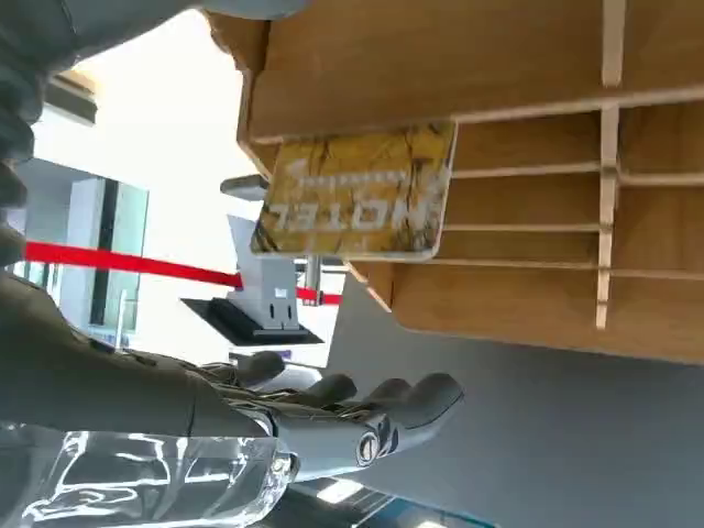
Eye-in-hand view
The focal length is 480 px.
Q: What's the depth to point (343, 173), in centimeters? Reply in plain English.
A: Point (343, 173) has a depth from the camera of 13 centimeters.
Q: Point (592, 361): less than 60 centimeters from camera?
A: Yes.
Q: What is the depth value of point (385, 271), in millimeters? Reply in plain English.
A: Point (385, 271) is at a depth of 242 millimeters.
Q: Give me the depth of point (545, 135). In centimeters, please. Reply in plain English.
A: In this image, the depth of point (545, 135) is roughly 13 centimeters.
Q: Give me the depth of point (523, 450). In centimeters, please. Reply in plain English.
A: The distance from the camera to point (523, 450) is 27 centimeters.
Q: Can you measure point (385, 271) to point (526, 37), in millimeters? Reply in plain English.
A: The straight-line distance between point (385, 271) and point (526, 37) is 143 millimeters.
